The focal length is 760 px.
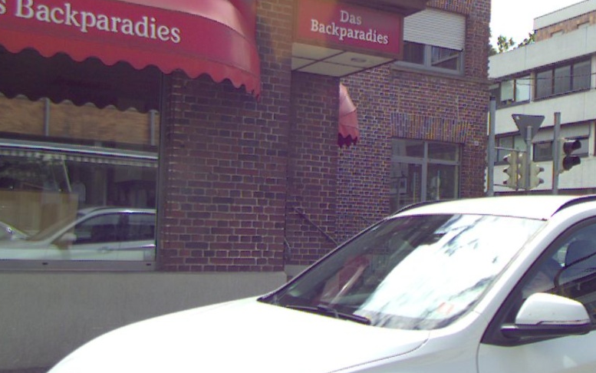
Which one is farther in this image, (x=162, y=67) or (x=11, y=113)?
(x=11, y=113)

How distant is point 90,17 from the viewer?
251 inches

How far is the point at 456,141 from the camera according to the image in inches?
701

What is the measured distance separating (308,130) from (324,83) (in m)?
0.67

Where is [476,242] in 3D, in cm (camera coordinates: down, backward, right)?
(31, -427, 102)

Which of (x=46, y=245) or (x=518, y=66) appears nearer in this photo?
(x=46, y=245)

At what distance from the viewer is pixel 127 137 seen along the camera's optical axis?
46.5 feet

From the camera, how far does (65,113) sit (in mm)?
17450

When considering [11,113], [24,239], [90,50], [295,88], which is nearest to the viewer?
[90,50]

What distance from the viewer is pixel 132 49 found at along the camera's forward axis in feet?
21.2

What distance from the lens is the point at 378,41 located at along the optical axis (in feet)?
29.1

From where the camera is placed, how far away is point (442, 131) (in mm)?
17567

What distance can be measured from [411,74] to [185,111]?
10252mm

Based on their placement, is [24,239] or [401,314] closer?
[401,314]

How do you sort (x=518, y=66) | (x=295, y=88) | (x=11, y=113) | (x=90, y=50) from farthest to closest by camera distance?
(x=518, y=66), (x=11, y=113), (x=295, y=88), (x=90, y=50)

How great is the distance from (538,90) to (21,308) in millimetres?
43940

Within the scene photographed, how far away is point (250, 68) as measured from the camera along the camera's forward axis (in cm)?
728

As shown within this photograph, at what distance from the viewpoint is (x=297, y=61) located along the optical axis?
31.5 ft

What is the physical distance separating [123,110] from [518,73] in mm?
39001

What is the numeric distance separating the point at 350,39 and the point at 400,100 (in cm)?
843

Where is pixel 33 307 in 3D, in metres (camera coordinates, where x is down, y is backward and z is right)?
(1.08, -7.03, -2.43)

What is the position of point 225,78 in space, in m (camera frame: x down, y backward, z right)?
(-0.95, -7.02, -0.65)

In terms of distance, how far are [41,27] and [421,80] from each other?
12186 millimetres
